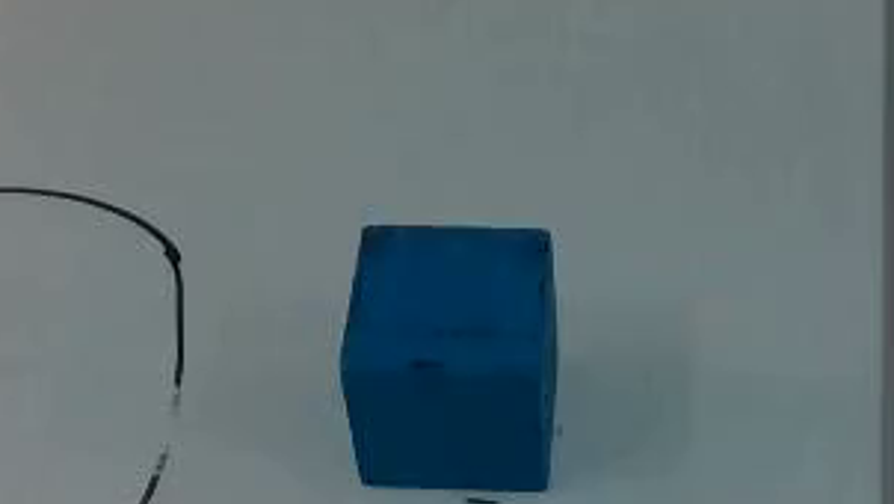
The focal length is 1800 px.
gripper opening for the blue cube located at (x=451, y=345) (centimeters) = 5
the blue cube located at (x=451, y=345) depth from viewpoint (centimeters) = 43
